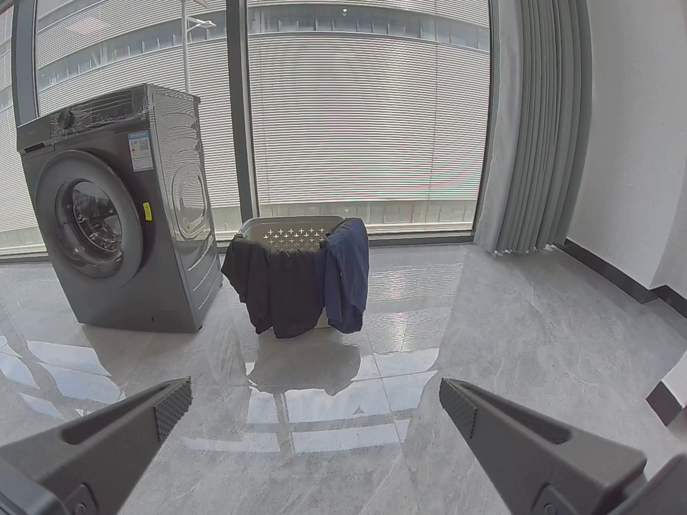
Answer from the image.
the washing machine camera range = 62.1cm
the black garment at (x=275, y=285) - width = 28.9cm
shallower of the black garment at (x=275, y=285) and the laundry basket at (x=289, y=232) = the black garment
